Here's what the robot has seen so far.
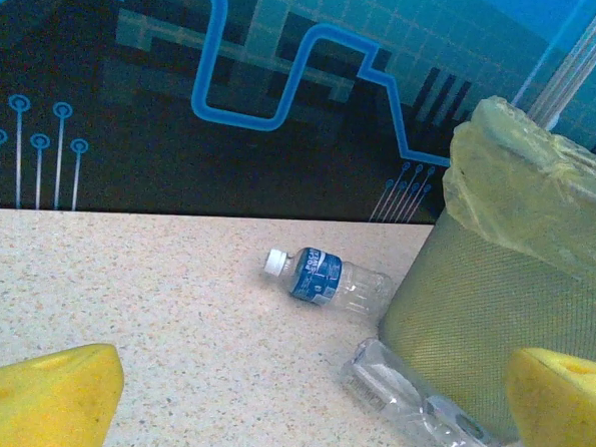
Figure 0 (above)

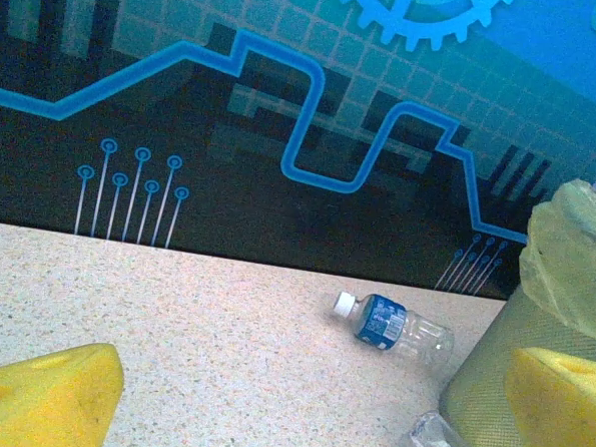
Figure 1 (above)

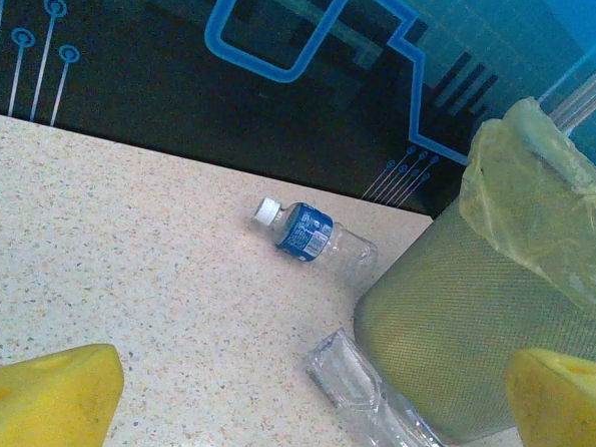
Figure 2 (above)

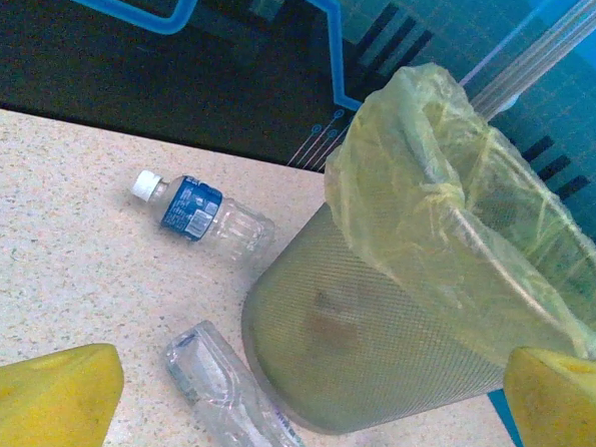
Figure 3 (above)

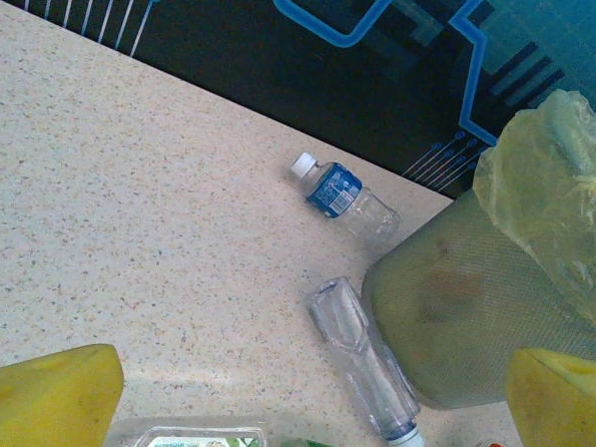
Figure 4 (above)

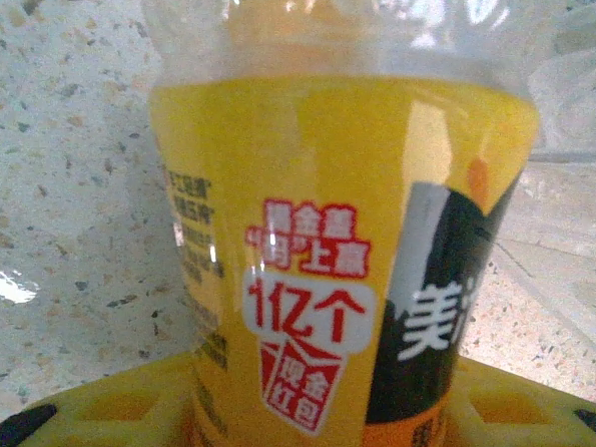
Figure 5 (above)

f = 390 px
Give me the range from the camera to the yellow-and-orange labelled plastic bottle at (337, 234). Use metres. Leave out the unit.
0.044
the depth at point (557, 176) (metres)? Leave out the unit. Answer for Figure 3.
0.625
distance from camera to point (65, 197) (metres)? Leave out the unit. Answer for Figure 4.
0.342
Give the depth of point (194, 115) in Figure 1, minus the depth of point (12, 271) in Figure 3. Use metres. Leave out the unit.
0.125
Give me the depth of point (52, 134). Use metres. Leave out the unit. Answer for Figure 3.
0.435
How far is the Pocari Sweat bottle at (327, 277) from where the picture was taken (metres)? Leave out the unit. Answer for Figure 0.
0.469
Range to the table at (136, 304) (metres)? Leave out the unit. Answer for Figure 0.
0.399
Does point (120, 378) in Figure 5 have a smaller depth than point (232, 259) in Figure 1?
yes
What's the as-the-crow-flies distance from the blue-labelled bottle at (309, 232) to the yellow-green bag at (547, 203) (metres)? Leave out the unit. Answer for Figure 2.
0.251
